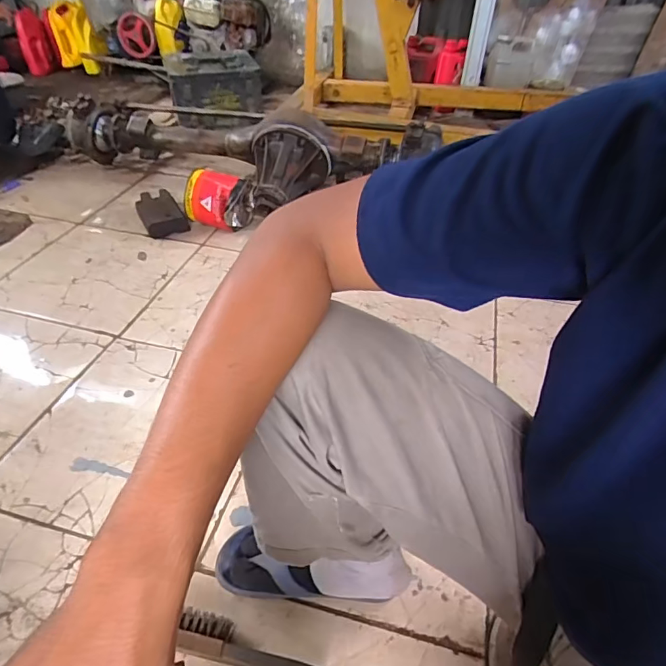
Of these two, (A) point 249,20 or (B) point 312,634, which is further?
(A) point 249,20

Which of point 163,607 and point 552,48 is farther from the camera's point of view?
point 552,48

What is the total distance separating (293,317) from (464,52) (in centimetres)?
220.8

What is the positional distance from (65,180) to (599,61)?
7.155ft

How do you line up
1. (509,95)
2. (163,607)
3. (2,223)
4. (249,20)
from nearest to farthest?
(163,607), (2,223), (509,95), (249,20)

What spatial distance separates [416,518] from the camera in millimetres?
389

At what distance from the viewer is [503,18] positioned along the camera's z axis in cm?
201.5

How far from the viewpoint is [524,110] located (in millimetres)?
1958

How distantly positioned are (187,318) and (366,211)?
906 mm

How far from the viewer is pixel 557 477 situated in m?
0.31

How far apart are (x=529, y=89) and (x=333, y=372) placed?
6.710 ft

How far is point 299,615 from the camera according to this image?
0.62 meters

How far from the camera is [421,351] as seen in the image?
36.5 centimetres

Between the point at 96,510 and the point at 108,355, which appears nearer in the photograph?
the point at 96,510

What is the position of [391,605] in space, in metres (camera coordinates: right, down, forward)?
(0.079, 0.366, 0.629)

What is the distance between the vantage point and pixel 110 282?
3.955 feet

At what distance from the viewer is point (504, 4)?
196.9 centimetres

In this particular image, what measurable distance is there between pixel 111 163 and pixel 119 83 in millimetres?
1007

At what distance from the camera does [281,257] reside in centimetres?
29.2

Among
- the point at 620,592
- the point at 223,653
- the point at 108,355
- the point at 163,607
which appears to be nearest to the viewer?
the point at 163,607

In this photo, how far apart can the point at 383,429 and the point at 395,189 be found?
0.17 meters

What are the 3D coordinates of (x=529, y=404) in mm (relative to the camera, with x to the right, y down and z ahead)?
(388, 141, 926)

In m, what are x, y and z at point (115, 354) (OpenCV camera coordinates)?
(-0.470, 0.046, 1.012)
